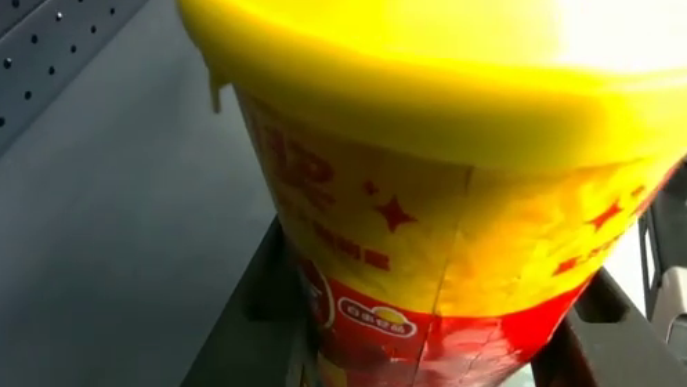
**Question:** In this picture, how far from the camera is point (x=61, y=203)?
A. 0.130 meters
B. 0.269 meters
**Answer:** B. 0.269 meters

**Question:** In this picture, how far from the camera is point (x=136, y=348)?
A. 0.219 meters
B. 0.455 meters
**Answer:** A. 0.219 meters

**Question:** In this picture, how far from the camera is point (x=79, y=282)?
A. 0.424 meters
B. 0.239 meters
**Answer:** B. 0.239 meters

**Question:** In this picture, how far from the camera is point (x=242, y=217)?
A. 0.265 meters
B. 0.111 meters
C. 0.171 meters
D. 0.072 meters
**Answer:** A. 0.265 meters

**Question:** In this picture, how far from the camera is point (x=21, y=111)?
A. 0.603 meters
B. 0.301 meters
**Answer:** B. 0.301 meters

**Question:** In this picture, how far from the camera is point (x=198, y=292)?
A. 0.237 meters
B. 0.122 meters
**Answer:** A. 0.237 meters

